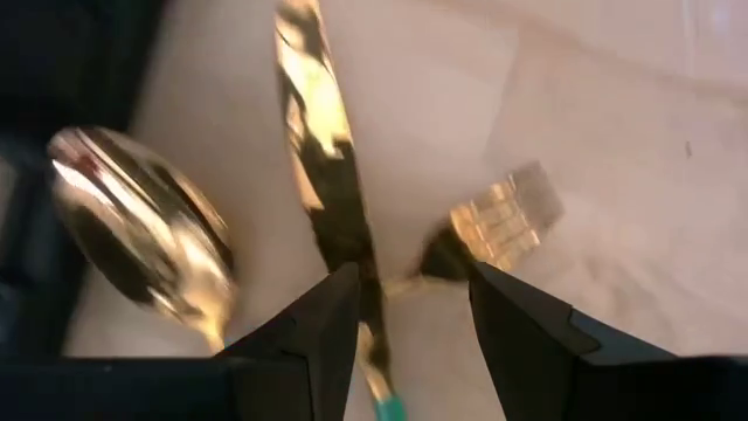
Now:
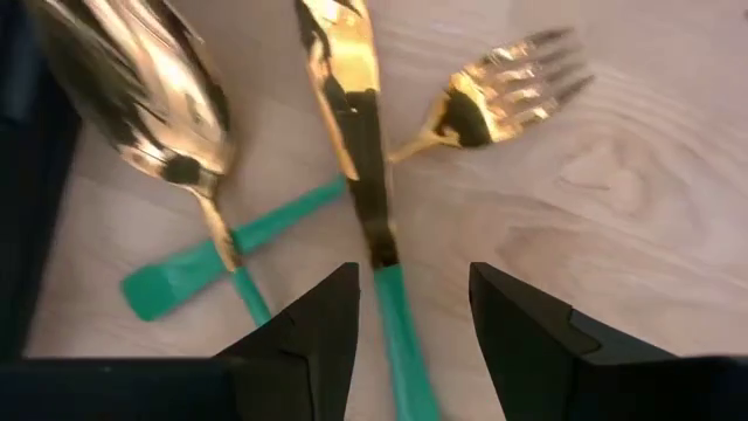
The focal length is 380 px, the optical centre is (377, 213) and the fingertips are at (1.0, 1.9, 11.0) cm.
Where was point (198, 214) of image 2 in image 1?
[204, 347]
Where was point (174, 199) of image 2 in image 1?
[182, 336]
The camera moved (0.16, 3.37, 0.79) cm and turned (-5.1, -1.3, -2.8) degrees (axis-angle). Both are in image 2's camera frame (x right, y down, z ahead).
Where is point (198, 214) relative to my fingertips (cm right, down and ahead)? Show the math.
Match in image 1: (204, 347)
Lens distortion: small
Without the rotation = (204, 347) rotated by (5.1, 1.3, 2.8) degrees = (213, 301)
Shift in y = 301 - 214 = 87 px
Pixels from centre = 301 - 213 = 88 px
Depth = (focal length * move down - pixels from centre * move ahead) / shift = (380 * 3.37 - 88 * 0.79) / 87 = (1280.6 - 69.52) / 87 = 1211.08 / 87 = 13.9 cm
Right of the camera = (x - centre x) * depth / focal length = (198 - 377) * 13.9 / 380 = -6.5 cm
Down from the camera = (y - centre y) * depth / focal length = (214 - 213) * 13.9 / 380 = 0.0 cm
Offset = (right, down, depth) - fingertips = (-6.5, 0.0, 13.9) - (1.0, 1.9, 11.0) = (-7.5, -1.9, 2.9) cm
Is that point where the fingertips would close? no
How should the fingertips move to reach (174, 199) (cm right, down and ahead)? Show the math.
Match in image 1: (182, 336)
Lens distortion: small
Without the rotation = (182, 336) rotated by (5.1, 1.3, 2.8) degrees = (192, 289)
Shift in y = 289 - 199 = 90 px
Pixels from centre = 289 - 213 = 76 px
Depth = (focal length * move down - pixels from centre * move ahead) / shift = (380 * 3.37 - 76 * 0.79) / 90 = (1280.6 - 60.04) / 90 = 1220.56 / 90 = 13.6 cm
Right of the camera = (x - centre x) * depth / focal length = (174 - 377) * 13.6 / 380 = -7.3 cm
Down from the camera = (y - centre y) * depth / focal length = (199 - 213) * 13.6 / 380 = -0.5 cm
Offset = (right, down, depth) - fingertips = (-7.3, -0.5, 13.6) - (1.0, 1.9, 11.0) = (-8.3, -2.4, 2.6) cm
Is that point where the fingertips would close? no
